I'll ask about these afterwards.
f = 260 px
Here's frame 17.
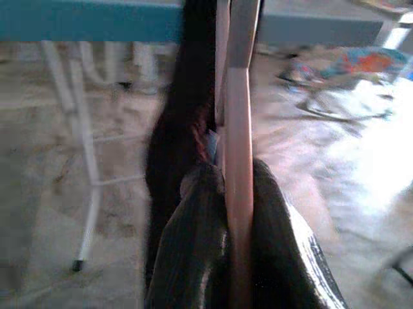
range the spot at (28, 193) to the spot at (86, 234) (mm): 298
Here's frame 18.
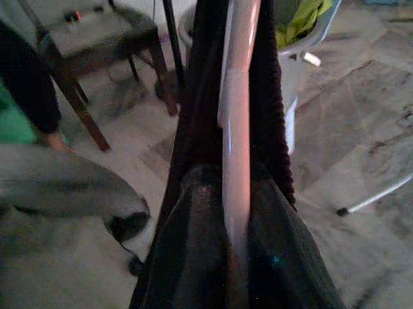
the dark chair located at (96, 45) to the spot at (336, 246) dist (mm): 1011
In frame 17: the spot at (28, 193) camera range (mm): 897
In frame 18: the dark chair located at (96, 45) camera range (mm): 880
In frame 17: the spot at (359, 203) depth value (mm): 1062
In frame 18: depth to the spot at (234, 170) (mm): 64
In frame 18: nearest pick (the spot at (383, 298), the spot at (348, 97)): spot at (383, 298)
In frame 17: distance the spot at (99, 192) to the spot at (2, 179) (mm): 344
